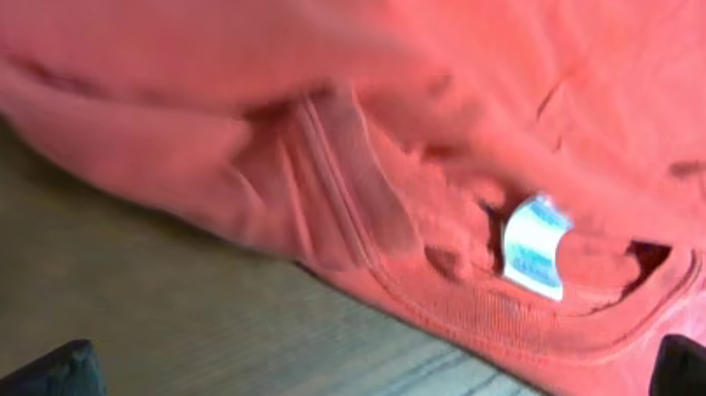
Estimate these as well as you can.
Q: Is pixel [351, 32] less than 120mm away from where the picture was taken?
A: No.
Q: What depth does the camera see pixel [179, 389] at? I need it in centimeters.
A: 15.3cm.
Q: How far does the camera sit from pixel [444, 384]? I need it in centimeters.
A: 19.3cm.
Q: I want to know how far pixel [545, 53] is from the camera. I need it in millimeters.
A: 276mm.
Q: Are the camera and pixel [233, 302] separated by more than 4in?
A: Yes.
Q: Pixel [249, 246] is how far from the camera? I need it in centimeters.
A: 16.0cm.
